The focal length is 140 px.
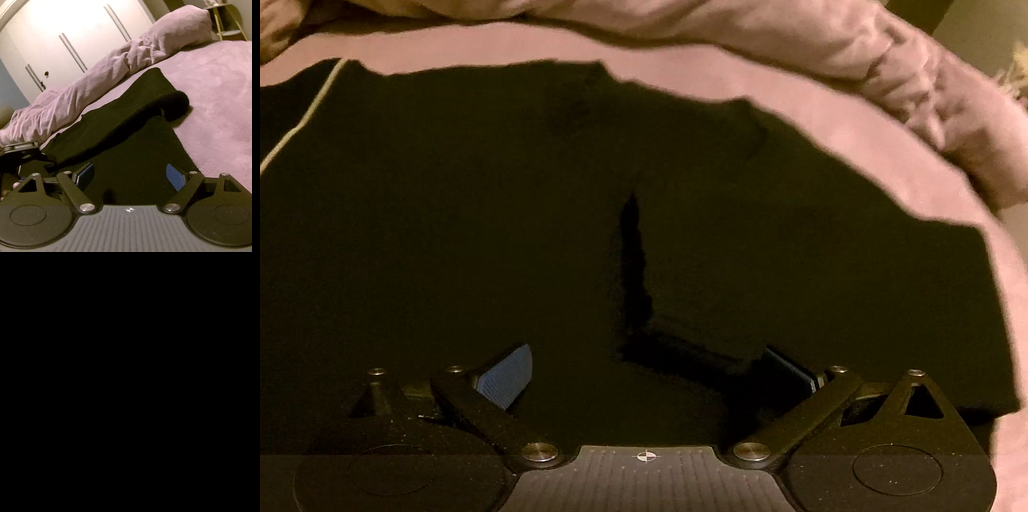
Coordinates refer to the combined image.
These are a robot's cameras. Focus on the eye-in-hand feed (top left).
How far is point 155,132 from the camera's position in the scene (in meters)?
0.186

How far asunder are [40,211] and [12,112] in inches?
84.50

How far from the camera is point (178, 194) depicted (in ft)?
0.211

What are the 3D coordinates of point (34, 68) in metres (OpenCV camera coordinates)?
(-1.558, -0.991, 1.950)

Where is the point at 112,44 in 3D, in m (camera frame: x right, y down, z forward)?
(-0.212, -1.215, 1.904)

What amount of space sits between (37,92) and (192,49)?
2501 mm

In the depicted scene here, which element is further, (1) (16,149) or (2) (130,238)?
(1) (16,149)

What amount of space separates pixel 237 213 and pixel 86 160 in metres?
0.246

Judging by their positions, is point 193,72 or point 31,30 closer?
point 193,72

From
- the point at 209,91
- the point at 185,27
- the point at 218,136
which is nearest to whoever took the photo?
the point at 218,136

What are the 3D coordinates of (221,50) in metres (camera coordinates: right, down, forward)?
(0.316, -0.260, 0.358)

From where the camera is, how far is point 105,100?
0.567 metres

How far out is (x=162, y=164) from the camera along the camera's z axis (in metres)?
0.151

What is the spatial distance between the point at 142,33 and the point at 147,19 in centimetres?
25.3

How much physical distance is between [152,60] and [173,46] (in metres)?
0.119

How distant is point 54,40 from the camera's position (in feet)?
5.824

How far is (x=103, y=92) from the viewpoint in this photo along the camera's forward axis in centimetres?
64.6

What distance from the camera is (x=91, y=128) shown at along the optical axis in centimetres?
34.3

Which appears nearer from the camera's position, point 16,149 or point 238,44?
point 16,149

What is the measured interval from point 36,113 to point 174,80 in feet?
2.368

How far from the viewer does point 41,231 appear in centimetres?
3.5

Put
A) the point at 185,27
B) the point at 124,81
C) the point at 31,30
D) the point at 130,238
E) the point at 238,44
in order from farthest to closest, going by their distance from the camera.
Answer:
the point at 31,30, the point at 124,81, the point at 185,27, the point at 238,44, the point at 130,238

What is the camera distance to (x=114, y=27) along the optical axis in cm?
177.0
